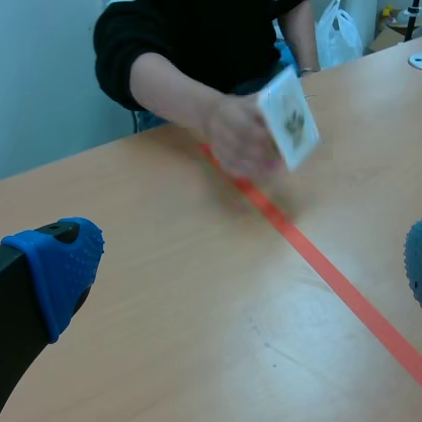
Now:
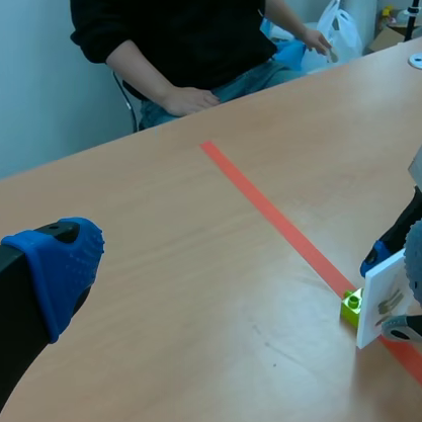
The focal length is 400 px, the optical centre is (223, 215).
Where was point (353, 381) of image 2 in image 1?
[354, 381]
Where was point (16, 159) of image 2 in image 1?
[17, 159]
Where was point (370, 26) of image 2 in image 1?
[371, 26]
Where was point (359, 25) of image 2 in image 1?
[359, 25]
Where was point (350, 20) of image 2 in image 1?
[350, 20]
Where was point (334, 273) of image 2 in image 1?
[334, 274]
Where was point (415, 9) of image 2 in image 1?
[415, 9]
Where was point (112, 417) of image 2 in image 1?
[113, 417]
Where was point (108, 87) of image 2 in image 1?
hidden
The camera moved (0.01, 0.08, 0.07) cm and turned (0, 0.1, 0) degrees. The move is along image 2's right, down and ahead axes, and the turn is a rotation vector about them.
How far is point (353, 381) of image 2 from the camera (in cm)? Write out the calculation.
Match in image 1: (354, 381)
Lens distortion: small
Without the rotation = (354, 381) rotated by (0, -0.1, 0) degrees = (353, 381)
Parallax in x = 353 - 353 = 0 px, too small to triangulate
Estimated depth ≈ 32.8 cm
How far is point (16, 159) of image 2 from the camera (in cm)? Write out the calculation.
Match in image 1: (17, 159)
Lens distortion: small
Without the rotation = (17, 159) rotated by (0, -0.1, 0) degrees = (16, 159)
Parallax in x = 16 - 16 = 0 px, too small to triangulate
Estimated depth ≈ 99.8 cm
